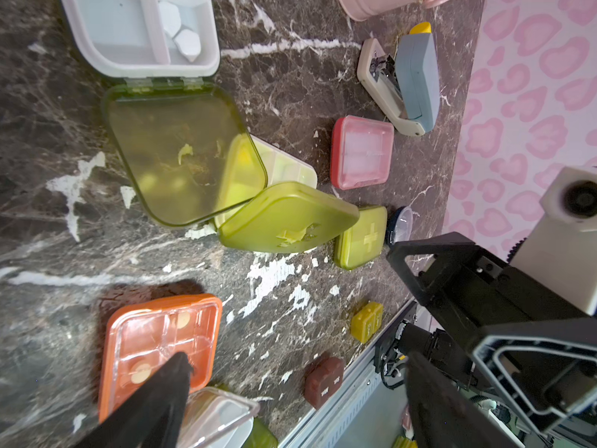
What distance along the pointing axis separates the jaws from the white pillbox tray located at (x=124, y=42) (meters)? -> Approx. 0.075 meters.
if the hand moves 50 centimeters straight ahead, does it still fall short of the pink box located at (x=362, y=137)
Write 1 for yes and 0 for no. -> 0
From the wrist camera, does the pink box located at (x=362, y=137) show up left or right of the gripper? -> Looks like right.
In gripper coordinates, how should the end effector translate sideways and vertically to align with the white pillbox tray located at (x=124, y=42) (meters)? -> Move the gripper 0.078 meters left and 0.105 meters up.
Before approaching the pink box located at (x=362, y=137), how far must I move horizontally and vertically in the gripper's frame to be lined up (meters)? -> In gripper coordinates, pointing the fingers straight at the pink box located at (x=362, y=137) calls for a shift of 0.069 meters right and 0.045 meters up.
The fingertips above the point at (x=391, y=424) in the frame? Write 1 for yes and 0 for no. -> 1.
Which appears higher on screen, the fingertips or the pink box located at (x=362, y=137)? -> In the photo, the pink box located at (x=362, y=137) appears higher than the fingertips.
